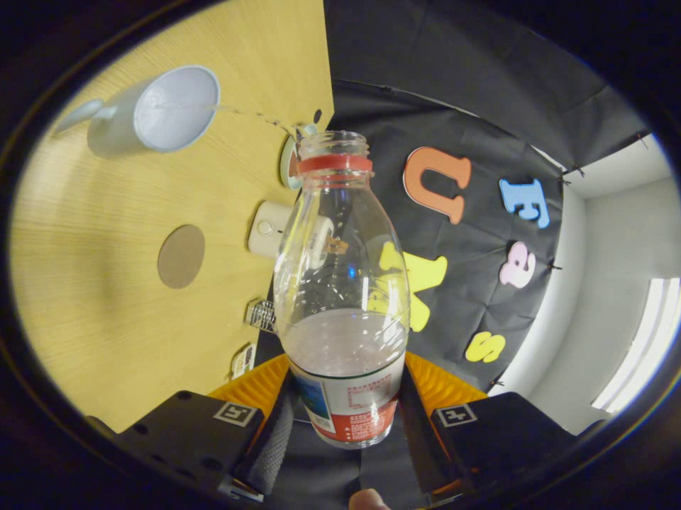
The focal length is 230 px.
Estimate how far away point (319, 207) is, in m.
0.091
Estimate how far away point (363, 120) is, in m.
0.778
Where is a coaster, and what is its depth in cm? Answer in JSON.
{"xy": [181, 255], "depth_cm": 26.7}
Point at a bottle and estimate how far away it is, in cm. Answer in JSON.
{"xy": [341, 283], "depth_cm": 8.7}
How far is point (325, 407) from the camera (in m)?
0.095
